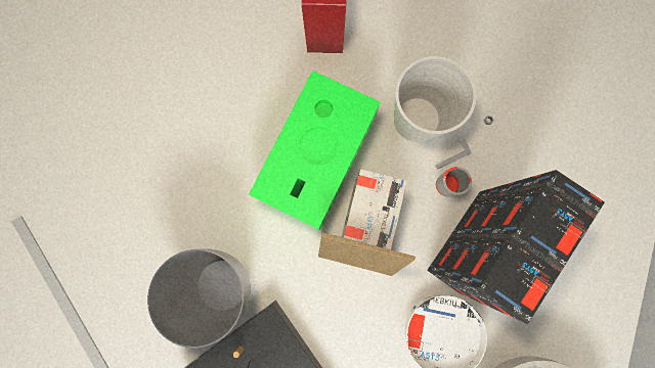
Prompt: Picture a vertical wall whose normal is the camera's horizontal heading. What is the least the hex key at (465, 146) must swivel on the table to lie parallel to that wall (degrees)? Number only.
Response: 25

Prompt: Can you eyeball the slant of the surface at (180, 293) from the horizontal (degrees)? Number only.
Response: 77

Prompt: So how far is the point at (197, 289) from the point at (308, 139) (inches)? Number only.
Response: 8.5

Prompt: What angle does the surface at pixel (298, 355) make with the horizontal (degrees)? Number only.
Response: 1

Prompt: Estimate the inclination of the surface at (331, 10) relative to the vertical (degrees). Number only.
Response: 0

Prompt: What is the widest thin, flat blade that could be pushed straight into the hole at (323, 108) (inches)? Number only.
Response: 0.8

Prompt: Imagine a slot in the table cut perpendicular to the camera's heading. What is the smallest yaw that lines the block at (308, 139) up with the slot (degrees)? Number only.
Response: 64

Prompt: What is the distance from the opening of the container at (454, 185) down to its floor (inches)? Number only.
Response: 1.5

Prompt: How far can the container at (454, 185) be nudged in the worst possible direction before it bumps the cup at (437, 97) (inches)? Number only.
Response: 1.5

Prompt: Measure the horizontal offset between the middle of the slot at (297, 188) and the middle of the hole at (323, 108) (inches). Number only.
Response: 3.5

